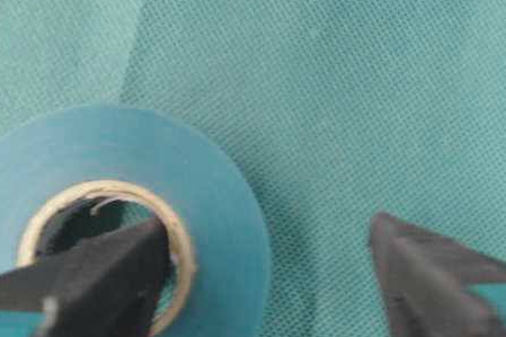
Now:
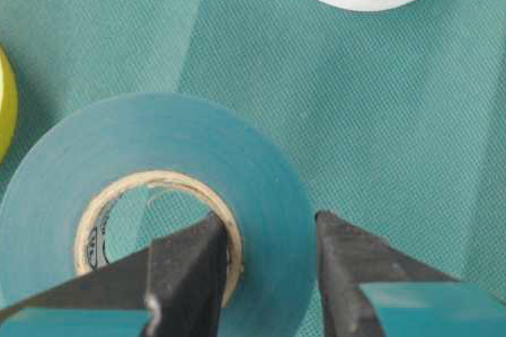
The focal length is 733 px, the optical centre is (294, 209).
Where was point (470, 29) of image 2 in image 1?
out of view
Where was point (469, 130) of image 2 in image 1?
out of view
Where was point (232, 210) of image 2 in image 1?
moved
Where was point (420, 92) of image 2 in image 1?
[473, 3]
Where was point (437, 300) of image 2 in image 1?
on the gripper
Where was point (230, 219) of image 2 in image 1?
moved
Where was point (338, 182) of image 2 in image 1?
[364, 123]
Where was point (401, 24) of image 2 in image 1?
out of view
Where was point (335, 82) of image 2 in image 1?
out of view
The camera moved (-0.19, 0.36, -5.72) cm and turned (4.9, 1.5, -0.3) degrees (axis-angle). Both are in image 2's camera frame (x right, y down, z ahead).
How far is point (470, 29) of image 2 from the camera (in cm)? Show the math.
Same point in image 1: out of view, so can't triangulate
Estimated depth ~ 26.0 cm
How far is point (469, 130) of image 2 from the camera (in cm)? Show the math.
Same point in image 1: out of view, so can't triangulate
Estimated depth ~ 25.4 cm
